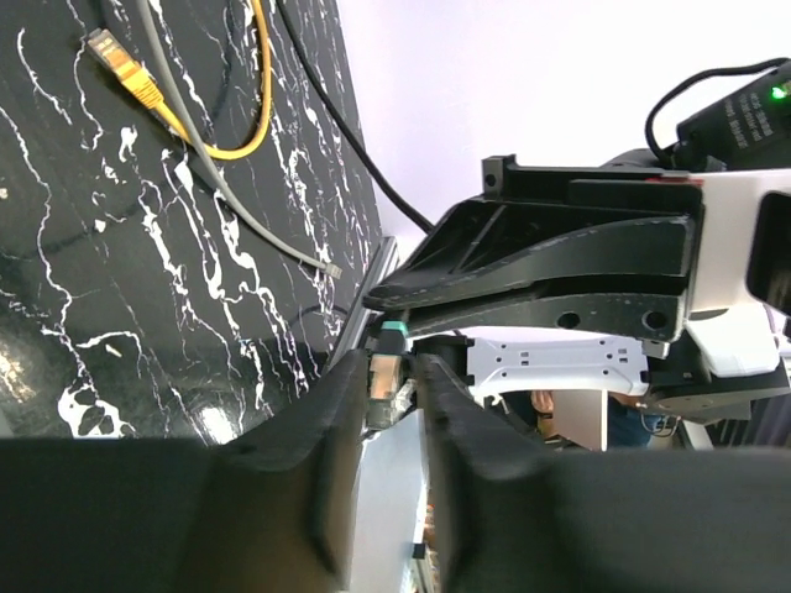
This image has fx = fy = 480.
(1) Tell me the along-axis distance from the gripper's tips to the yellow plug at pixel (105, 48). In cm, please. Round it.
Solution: 17 cm
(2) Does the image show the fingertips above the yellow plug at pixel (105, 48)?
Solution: No
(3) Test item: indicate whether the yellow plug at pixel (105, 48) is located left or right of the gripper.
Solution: Left
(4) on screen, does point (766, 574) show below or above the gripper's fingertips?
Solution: Below
